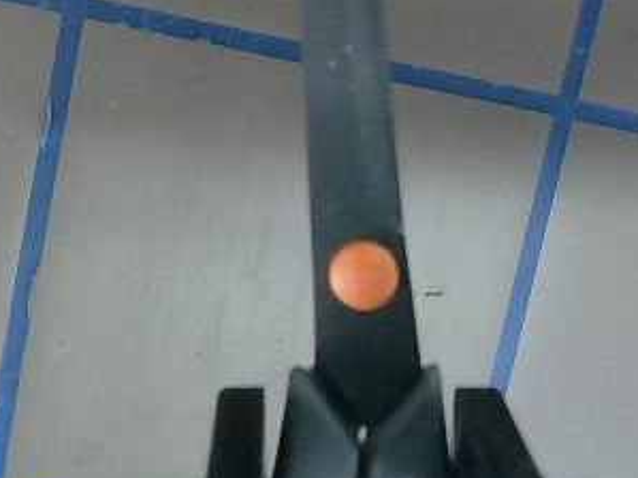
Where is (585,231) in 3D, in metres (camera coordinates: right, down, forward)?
(0.132, -0.004, 0.496)

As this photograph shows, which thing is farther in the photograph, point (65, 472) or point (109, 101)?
point (65, 472)

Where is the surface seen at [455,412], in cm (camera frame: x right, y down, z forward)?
(2.2, 2.7, 16.0)

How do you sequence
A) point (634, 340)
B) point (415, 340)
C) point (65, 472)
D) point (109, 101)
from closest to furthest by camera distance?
point (415, 340)
point (109, 101)
point (65, 472)
point (634, 340)

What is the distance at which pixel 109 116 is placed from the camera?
1.460 ft

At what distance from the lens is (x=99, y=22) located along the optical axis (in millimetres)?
436

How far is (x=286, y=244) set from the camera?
47.0 centimetres

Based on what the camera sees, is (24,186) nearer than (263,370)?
Yes

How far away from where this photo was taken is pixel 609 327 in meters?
0.508

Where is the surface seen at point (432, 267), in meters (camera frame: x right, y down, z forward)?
(0.055, 0.014, 0.485)

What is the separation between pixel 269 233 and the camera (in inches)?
18.42

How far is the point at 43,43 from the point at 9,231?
3.42 inches

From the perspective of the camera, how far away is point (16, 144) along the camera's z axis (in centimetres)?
44.0

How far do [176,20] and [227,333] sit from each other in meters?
0.150

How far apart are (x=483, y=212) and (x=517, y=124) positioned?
46mm

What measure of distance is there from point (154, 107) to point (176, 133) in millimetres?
15

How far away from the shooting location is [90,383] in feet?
1.531

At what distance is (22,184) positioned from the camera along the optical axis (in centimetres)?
44.4

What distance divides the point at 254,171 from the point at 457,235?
0.342 ft

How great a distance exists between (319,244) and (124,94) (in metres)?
0.311

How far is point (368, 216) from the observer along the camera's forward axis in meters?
0.151

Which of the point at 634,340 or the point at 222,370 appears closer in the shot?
the point at 222,370

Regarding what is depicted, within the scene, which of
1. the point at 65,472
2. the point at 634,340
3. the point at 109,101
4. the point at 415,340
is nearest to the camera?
the point at 415,340
